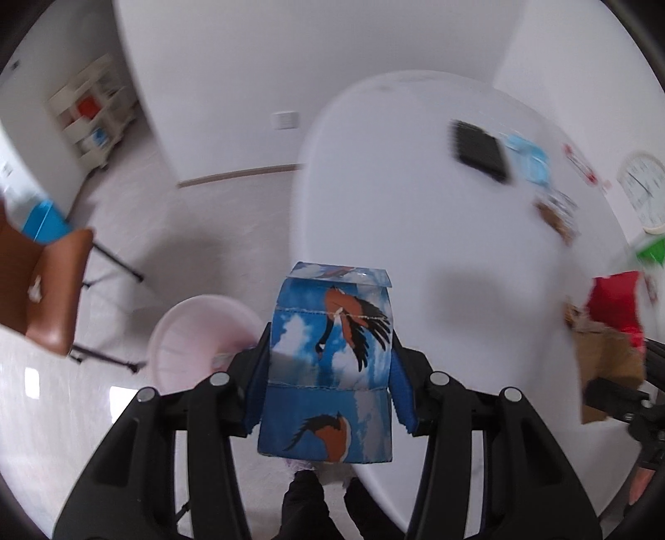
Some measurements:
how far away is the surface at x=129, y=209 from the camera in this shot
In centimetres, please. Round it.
Approximately 117 centimetres
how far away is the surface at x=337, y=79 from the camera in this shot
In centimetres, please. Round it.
Approximately 87 centimetres
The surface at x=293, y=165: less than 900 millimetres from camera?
No
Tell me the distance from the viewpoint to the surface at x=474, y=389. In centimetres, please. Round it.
Approximately 20 centimetres
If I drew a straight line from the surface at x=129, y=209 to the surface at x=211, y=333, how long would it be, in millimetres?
Approximately 1223 millimetres
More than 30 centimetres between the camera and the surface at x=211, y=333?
Yes
